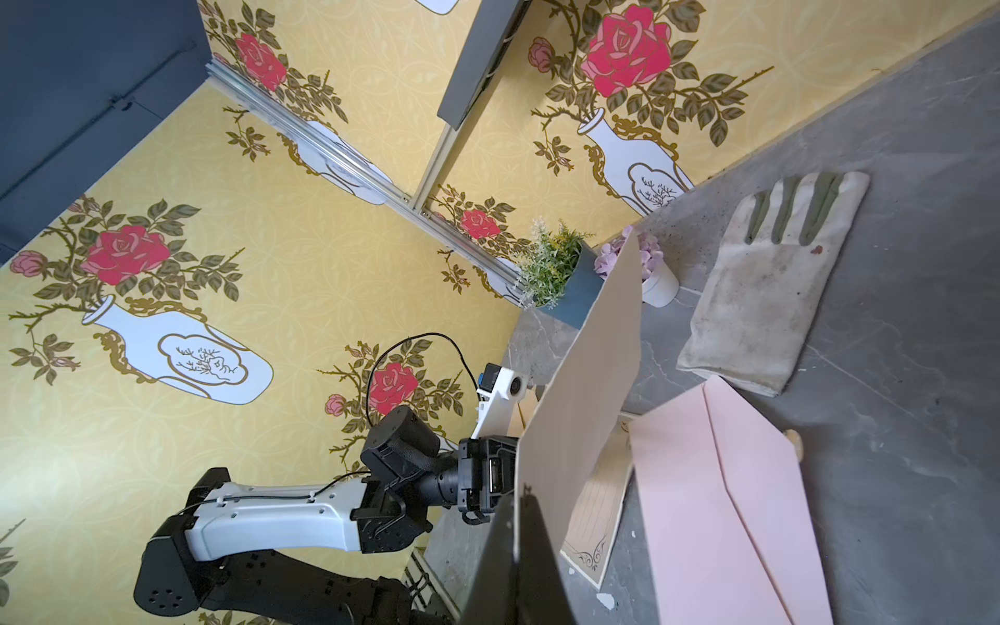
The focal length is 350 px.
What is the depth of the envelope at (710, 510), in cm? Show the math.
True size ≈ 14.9 cm
Edges: (644, 522), (804, 495)
Size in the image = √((804 - 644)² + (522 - 495)²) = 162 px
Depth = focal length · true size / size in the image = 350 · 14.9 / 162 = 32.2 cm
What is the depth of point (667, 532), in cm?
35.2
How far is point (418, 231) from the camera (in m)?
0.99
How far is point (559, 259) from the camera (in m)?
0.55
